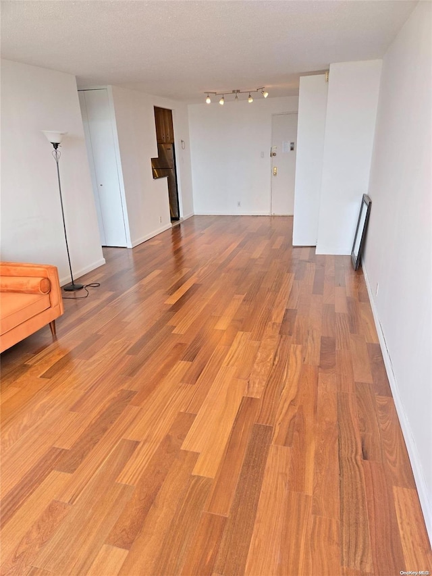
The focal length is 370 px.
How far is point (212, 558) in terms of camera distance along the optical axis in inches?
56.1

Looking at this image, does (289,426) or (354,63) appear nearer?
(289,426)

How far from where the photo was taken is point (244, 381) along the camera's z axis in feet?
8.14

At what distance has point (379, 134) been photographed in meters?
4.06

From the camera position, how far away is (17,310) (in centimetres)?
274

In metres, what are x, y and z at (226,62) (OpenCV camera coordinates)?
(0.11, -2.46, 4.02)

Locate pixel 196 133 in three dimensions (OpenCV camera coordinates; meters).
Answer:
(-0.42, -3.37, 8.02)

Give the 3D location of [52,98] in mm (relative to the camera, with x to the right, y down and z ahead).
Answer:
(-1818, -2108, 4109)

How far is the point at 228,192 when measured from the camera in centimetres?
827

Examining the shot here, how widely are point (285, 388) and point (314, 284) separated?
6.48 feet

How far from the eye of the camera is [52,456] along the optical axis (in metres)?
1.95

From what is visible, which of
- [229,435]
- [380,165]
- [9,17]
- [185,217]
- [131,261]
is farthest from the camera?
[185,217]

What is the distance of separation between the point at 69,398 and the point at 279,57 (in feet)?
12.7

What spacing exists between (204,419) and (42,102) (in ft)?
12.4

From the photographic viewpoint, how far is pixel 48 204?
4145 mm

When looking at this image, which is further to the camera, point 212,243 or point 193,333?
point 212,243

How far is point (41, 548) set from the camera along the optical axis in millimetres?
1492

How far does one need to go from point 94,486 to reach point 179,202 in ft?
21.9

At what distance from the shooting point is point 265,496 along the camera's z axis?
65.6 inches

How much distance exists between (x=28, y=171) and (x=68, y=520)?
11.2 ft

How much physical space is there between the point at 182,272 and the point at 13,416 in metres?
2.80

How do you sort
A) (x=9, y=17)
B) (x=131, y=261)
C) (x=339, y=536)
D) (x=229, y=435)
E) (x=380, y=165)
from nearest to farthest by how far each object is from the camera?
(x=339, y=536)
(x=229, y=435)
(x=9, y=17)
(x=380, y=165)
(x=131, y=261)

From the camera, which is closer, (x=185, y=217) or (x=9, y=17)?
(x=9, y=17)
